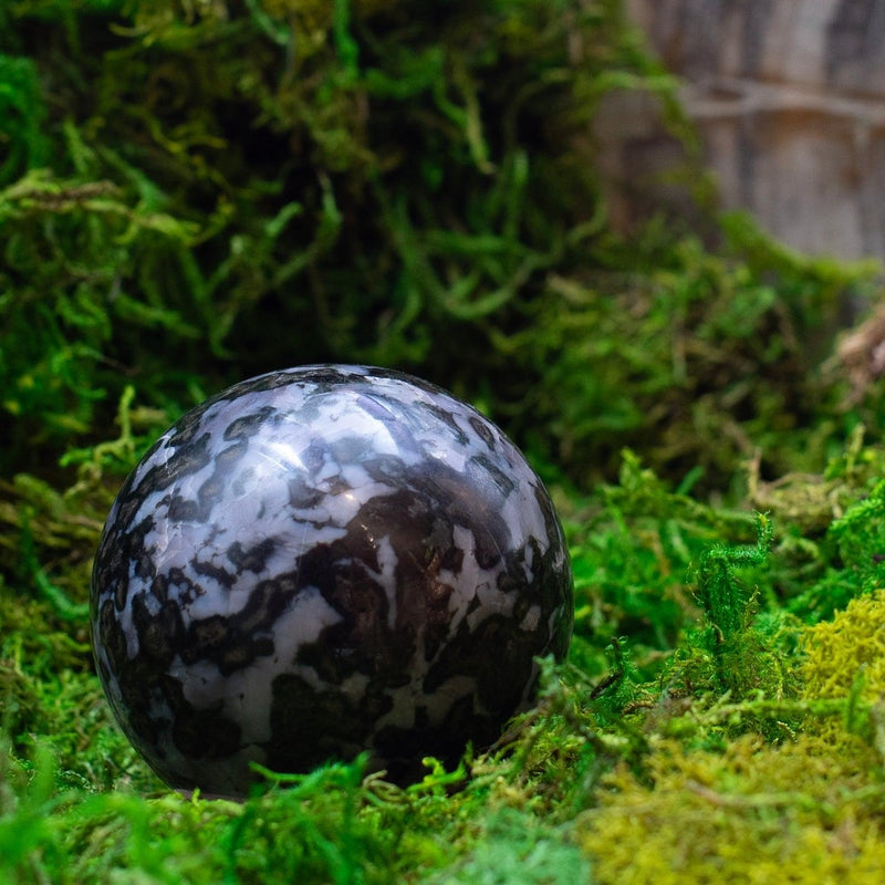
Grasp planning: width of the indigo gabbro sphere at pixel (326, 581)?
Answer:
about 2.4 inches
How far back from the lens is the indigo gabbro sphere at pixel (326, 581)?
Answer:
about 7.2 inches
